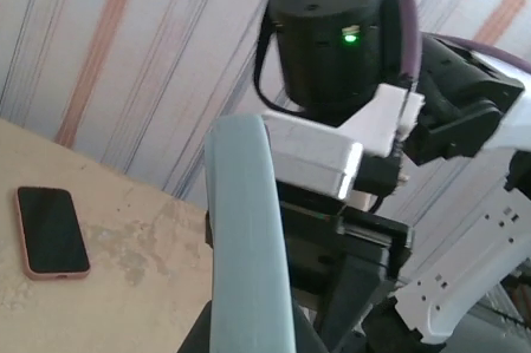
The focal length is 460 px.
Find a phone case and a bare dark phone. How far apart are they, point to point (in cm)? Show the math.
Phone case: at (30, 274), depth ≈ 51.1 cm
Bare dark phone: at (51, 233), depth ≈ 56.6 cm
Difference across the image ≈ 3.8 cm
Depth difference = 56.6 - 51.1 = 5.5 cm
Straight-line distance = √(difference across the image² + depth difference²) = √(3.8² + 5.5²) = 6.7 cm
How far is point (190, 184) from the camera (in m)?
0.842
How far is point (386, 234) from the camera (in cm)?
22.0
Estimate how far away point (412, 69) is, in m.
0.187
